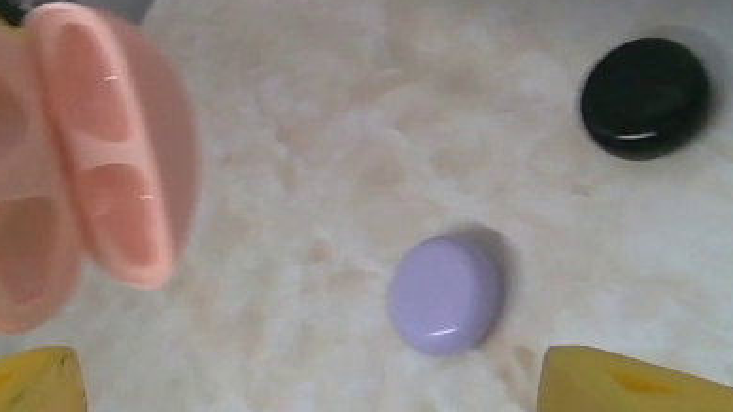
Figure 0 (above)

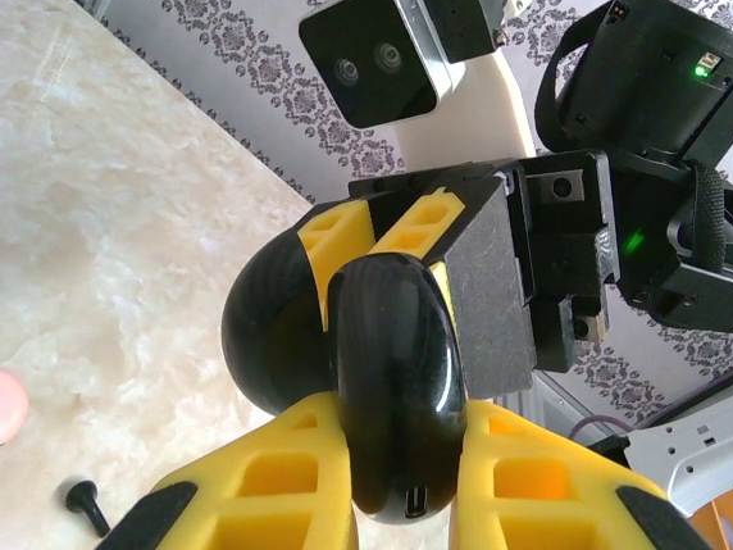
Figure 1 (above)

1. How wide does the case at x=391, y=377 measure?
Roughly 19 millimetres.
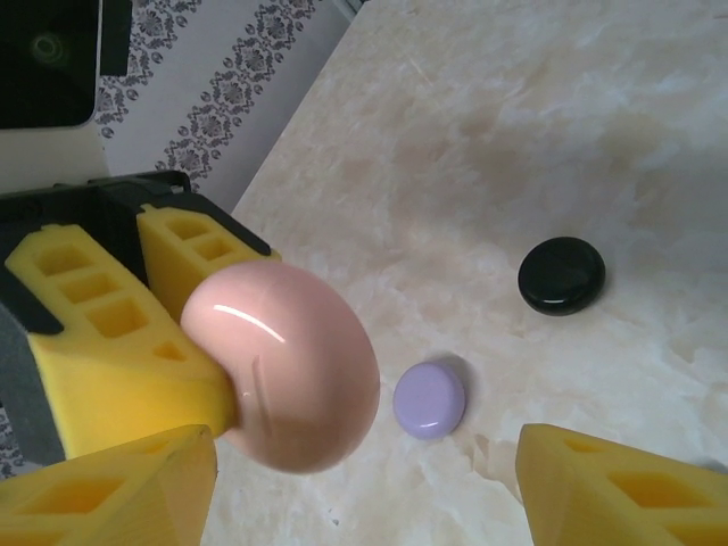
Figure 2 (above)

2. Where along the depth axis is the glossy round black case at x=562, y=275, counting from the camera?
Roughly 256 millimetres.
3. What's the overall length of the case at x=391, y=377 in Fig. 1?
Roughly 41 millimetres.
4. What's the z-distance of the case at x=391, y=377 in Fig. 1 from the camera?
Roughly 72 millimetres.
